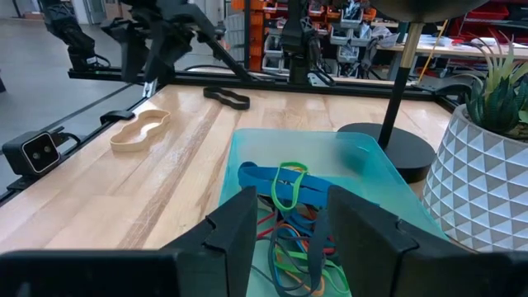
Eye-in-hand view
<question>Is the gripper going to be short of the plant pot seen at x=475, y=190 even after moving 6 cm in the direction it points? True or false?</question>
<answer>True</answer>
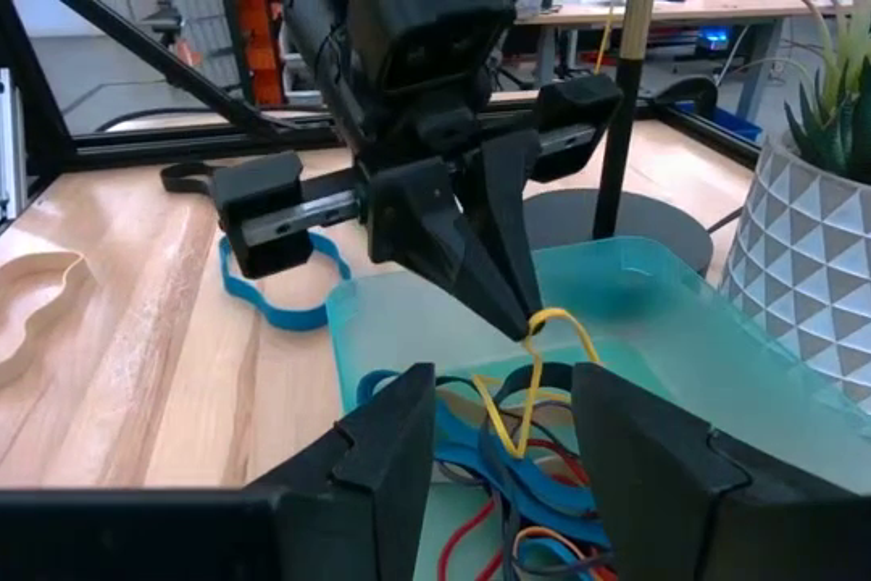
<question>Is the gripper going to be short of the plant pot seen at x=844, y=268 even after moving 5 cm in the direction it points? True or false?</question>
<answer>True</answer>
